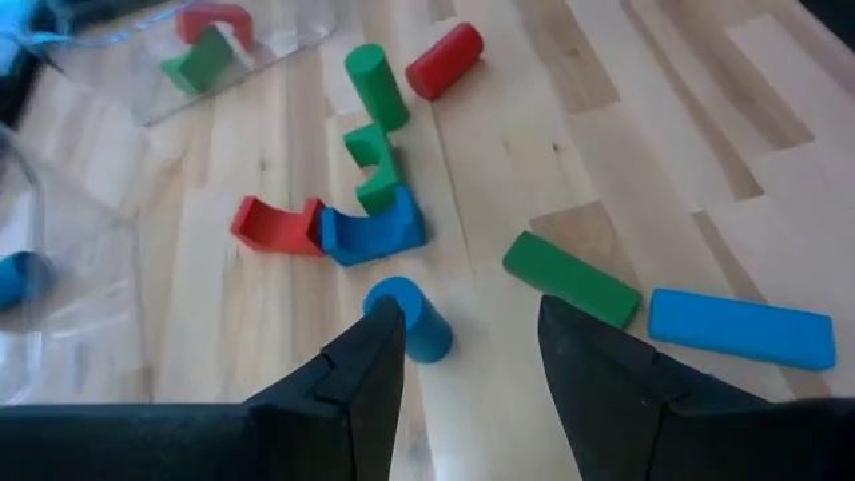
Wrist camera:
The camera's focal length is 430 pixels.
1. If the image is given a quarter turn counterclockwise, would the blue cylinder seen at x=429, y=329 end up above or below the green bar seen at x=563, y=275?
below
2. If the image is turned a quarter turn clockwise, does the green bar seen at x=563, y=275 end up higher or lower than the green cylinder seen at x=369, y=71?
lower
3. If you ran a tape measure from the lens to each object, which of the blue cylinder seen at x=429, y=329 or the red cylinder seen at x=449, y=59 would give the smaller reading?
the blue cylinder
